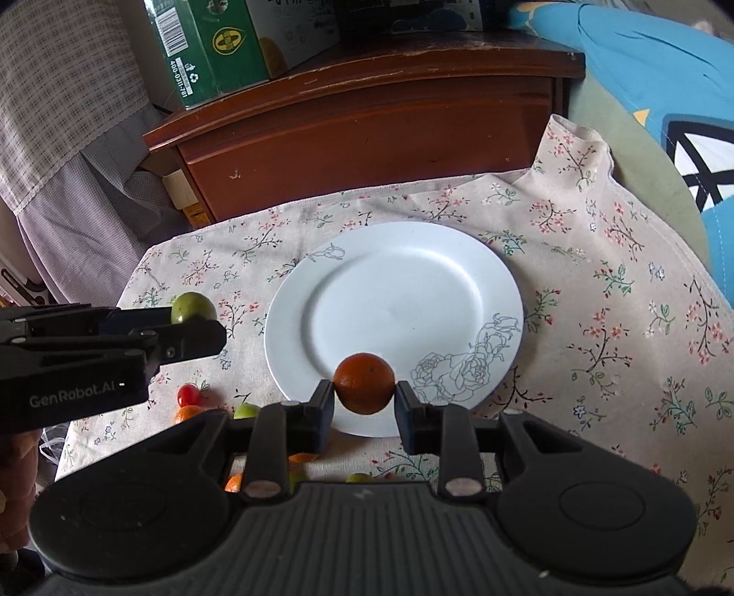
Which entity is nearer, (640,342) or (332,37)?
(640,342)

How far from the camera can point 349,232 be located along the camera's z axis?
1.070ft

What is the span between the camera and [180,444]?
72 mm

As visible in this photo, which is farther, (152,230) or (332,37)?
(152,230)

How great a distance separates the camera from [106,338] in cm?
10.5

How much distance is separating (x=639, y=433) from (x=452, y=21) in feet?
1.754

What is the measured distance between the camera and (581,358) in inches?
8.28

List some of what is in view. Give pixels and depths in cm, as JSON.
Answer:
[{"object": "cherry tomato", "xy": [188, 394], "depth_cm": 24.5}]

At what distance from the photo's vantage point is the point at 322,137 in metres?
0.329

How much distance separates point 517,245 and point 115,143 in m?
0.638

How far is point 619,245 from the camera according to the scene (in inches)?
9.18

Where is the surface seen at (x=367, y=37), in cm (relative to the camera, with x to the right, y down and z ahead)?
(0.7, -44.0, 42.5)

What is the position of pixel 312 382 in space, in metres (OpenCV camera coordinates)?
(-0.036, 0.053, 0.239)

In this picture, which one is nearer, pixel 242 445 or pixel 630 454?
pixel 242 445

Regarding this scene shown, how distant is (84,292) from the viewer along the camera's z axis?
20.31 inches

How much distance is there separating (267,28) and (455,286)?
0.309m

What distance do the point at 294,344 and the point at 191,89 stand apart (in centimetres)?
28.8

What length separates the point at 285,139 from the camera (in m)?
0.329
